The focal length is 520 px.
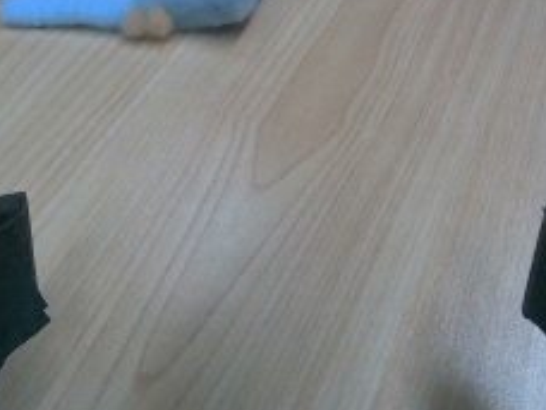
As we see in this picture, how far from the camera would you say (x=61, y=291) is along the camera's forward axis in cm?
12.7

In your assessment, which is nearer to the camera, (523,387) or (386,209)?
(523,387)

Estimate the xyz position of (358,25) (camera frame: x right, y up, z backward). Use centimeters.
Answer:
(2.9, 6.3, -18.4)

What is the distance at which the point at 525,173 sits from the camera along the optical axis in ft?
0.471

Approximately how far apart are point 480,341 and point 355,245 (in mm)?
35

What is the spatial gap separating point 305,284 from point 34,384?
2.62 inches

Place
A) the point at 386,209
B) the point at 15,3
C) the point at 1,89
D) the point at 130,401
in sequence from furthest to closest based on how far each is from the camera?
1. the point at 15,3
2. the point at 1,89
3. the point at 386,209
4. the point at 130,401

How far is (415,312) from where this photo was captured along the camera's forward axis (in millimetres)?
121

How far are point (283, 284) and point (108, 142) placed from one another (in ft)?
0.237

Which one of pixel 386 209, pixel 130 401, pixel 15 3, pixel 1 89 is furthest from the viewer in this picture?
pixel 15 3

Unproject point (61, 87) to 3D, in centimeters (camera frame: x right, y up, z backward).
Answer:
(-7.3, 4.1, -17.3)

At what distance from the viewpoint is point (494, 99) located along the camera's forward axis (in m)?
0.160

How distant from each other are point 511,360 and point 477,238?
0.100 feet

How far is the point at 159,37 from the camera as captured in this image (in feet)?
0.609

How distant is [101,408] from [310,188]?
75 mm

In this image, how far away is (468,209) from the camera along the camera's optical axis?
0.450 ft

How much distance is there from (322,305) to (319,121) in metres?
0.060

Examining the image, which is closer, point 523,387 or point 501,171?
point 523,387

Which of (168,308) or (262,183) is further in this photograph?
(262,183)

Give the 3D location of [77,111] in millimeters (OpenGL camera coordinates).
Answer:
(-64, 31, -165)

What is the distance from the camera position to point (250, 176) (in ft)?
0.481

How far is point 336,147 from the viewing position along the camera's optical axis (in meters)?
0.151

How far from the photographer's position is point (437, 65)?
0.558ft
